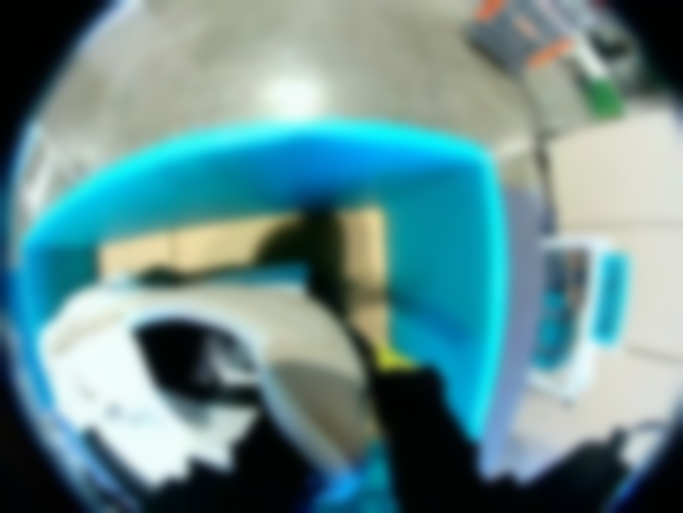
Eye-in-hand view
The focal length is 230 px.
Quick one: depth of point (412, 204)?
Approx. 156 millimetres
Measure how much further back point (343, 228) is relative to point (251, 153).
Approx. 136 millimetres
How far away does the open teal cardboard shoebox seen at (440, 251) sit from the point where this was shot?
Approx. 130 millimetres
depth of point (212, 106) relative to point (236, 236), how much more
Approx. 557 millimetres
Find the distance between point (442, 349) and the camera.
Approx. 133 millimetres
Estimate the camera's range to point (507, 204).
Approx. 273 millimetres
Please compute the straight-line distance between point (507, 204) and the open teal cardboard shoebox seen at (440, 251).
Approx. 240 millimetres
